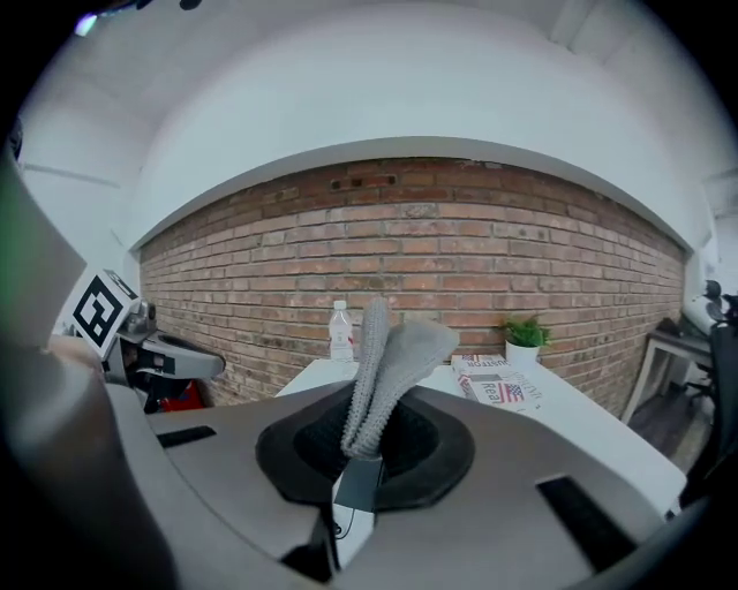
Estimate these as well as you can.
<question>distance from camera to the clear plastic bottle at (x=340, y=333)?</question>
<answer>446 mm.</answer>
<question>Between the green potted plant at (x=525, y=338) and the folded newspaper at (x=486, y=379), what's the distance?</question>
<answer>171 mm.</answer>
